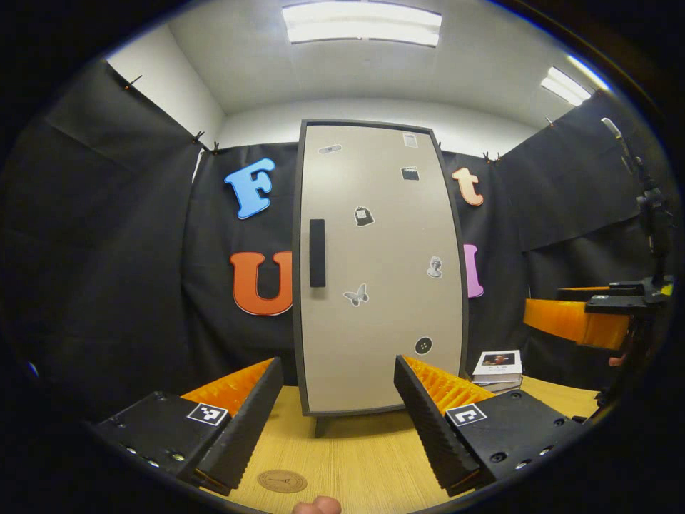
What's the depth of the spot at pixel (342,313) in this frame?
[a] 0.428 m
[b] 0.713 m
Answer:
[a]
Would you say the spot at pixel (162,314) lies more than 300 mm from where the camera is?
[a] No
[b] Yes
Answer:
[b]
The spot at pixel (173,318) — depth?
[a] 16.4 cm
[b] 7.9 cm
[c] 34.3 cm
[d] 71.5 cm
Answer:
[d]
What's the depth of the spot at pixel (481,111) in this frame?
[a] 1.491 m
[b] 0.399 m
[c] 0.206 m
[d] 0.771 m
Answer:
[a]
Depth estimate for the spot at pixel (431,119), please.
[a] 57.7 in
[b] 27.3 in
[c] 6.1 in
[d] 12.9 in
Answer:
[a]
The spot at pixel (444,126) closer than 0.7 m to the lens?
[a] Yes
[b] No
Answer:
[b]
